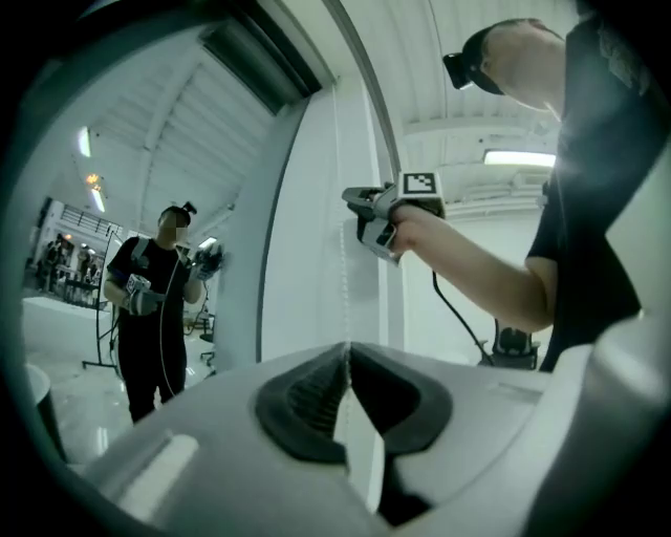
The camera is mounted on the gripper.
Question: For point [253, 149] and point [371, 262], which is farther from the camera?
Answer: Point [253, 149].

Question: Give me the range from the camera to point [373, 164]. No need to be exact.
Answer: Approx. 40 centimetres.

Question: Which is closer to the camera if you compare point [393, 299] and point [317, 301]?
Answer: Point [317, 301].

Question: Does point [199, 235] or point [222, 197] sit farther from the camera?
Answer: Point [199, 235].

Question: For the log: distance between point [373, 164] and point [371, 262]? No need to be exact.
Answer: Approx. 29 centimetres.

